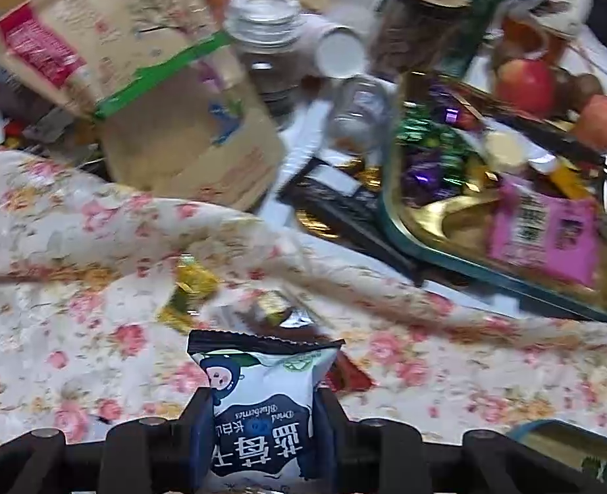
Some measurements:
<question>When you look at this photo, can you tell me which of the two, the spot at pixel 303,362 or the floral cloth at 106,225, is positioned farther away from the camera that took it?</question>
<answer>floral cloth at 106,225</answer>
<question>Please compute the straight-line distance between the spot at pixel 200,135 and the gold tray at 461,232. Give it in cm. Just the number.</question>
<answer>21.7</answer>
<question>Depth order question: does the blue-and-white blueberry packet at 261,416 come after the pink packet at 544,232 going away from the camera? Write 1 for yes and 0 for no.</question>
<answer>0</answer>
